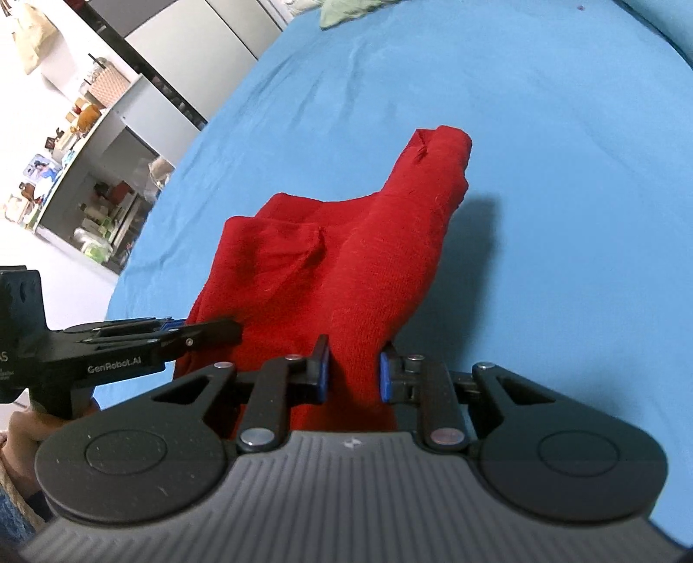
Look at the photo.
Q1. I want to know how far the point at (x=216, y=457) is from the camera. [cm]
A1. From the viewpoint of this photo, the point at (x=216, y=457) is 5.1 cm away.

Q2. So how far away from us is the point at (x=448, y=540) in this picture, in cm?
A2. The range from the camera to the point at (x=448, y=540) is 3.5 cm.

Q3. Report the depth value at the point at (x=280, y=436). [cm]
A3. The camera is separated from the point at (x=280, y=436) by 6.0 cm.

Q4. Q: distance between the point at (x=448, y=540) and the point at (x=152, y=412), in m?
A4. The 3D distance between the point at (x=448, y=540) and the point at (x=152, y=412) comes to 0.066 m.

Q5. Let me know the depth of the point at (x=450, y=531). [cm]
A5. The range from the camera to the point at (x=450, y=531) is 3.7 cm.

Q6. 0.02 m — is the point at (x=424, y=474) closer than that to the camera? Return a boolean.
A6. false

